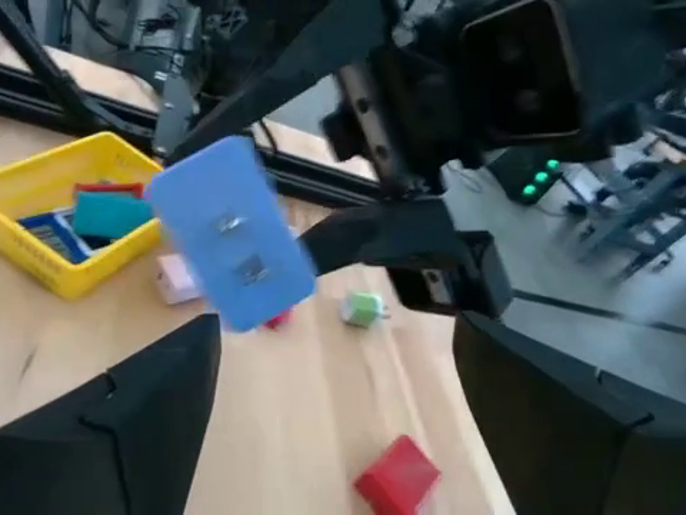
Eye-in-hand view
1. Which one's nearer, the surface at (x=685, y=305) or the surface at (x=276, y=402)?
the surface at (x=276, y=402)
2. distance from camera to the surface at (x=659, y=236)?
341 cm
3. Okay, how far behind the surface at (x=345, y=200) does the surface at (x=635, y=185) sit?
243 cm
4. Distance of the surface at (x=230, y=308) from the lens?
11 cm
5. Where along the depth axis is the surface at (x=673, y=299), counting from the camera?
352 cm
